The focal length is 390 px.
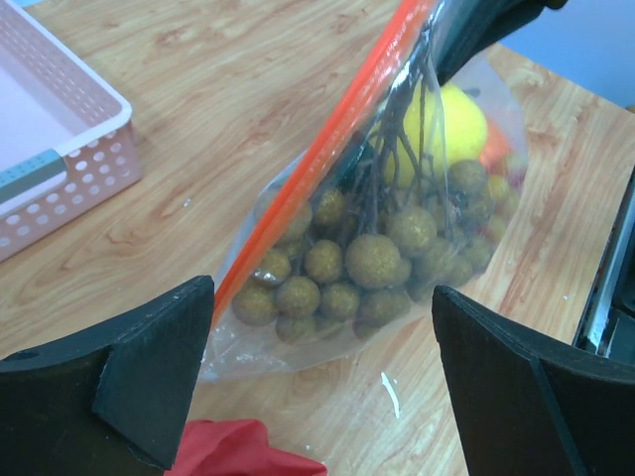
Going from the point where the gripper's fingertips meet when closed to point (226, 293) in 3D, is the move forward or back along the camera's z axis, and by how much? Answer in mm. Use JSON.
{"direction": "forward", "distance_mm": 20}

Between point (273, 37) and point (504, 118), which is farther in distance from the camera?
point (273, 37)

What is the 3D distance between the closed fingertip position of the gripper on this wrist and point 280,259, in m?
0.046

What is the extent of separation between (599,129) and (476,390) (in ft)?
1.852

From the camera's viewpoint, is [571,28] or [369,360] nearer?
[369,360]

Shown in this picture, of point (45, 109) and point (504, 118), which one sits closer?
point (504, 118)

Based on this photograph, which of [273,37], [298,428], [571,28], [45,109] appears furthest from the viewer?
[571,28]

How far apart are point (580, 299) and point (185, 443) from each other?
0.365 m

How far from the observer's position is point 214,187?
1.218 feet

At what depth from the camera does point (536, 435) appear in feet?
0.248

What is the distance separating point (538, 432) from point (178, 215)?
33.1 cm

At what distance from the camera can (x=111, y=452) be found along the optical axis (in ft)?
0.265

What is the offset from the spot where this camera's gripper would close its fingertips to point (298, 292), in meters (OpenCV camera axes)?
(-0.012, 0.007, 0.045)

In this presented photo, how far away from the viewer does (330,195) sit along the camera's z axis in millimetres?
176

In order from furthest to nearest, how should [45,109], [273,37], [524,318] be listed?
[273,37] > [45,109] > [524,318]

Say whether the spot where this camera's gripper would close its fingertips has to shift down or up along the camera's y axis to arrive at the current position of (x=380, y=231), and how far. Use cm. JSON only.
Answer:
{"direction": "up", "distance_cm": 2.3}

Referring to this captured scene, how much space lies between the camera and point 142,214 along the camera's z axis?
1.131ft

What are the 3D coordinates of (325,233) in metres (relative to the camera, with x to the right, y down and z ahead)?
(0.001, -0.004, 0.191)

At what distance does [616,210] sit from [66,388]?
53.9 centimetres

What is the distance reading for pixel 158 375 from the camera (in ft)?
0.333

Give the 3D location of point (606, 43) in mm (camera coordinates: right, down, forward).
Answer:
(424, -297, 573)

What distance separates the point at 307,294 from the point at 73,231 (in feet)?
0.803

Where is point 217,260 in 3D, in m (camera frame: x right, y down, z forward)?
(-0.091, 0.016, 0.333)

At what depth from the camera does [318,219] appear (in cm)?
18.4

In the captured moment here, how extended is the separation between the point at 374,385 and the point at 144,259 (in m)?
0.214

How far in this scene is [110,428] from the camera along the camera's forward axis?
7.9 centimetres

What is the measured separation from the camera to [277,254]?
7.38 inches
